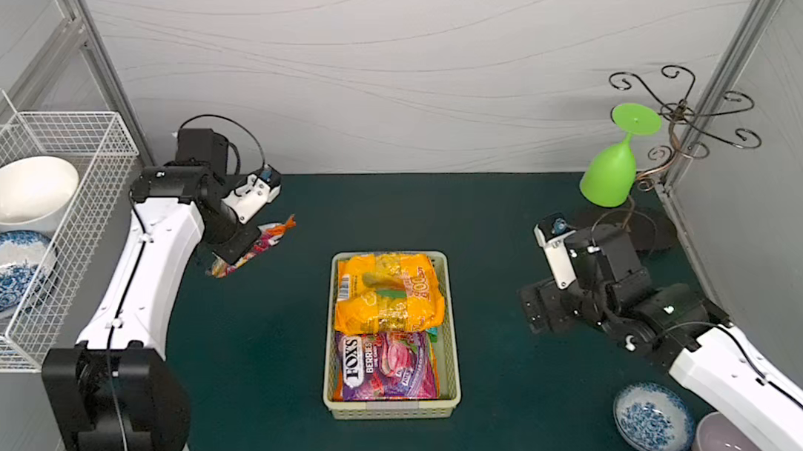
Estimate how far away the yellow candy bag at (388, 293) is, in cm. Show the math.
Opposite edges: (334, 293), (443, 293)
Real size ≈ 18.6 cm
Size in the image = 443 - 334 = 109 px
Focal length ≈ 540 px
Depth = focal length × real size / size in the image = 540 × 18.6 / 109 = 92.1 cm
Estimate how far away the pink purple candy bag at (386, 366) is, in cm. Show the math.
Opposite edges: (386, 330), (386, 401)
Real size ≈ 11.8 cm
Size in the image = 401 - 330 = 71 px
Depth = focal length × real size / size in the image = 540 × 11.8 / 71 = 89.7 cm
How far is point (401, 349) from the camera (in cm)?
88.7
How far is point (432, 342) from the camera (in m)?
0.944
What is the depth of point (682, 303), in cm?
54.0
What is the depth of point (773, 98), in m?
0.935
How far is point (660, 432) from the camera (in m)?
0.862
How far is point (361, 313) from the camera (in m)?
0.882
